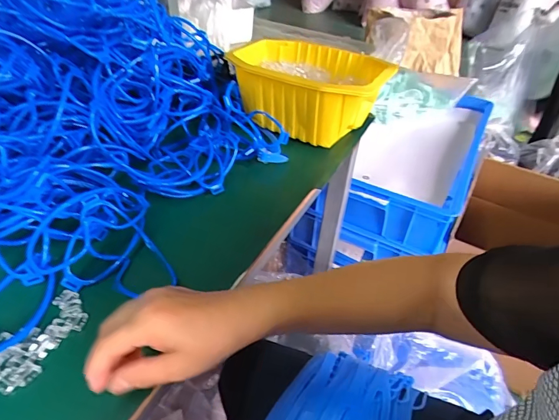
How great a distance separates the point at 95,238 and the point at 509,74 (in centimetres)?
195.9

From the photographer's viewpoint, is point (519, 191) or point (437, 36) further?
point (437, 36)

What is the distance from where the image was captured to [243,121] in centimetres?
61.5

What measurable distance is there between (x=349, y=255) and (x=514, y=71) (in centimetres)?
141.5

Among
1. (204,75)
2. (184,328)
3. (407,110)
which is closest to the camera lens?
(184,328)

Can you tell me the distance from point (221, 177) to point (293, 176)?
12.2 centimetres

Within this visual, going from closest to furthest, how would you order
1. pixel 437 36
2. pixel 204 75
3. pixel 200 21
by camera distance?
pixel 204 75
pixel 200 21
pixel 437 36

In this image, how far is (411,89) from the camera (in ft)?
3.809

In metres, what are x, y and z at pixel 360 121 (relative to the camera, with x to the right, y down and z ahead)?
(0.133, -0.145, 0.638)

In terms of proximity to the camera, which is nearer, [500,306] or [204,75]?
[500,306]

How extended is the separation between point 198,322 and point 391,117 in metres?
1.019

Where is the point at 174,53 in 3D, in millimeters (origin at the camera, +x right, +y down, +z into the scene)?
(-165, -244, 610)

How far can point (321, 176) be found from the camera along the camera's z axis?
622mm

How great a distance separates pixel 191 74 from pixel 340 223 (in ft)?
1.614

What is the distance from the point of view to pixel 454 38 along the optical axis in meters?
1.589

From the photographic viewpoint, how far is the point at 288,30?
1.482 metres

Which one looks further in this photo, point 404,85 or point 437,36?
point 437,36

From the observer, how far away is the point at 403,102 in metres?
1.143

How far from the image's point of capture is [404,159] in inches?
52.14

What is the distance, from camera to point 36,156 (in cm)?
47.8

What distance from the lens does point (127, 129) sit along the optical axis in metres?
0.553

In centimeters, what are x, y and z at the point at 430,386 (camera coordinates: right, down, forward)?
(29.0, 34.0, 75.0)

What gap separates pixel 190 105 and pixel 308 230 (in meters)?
0.531
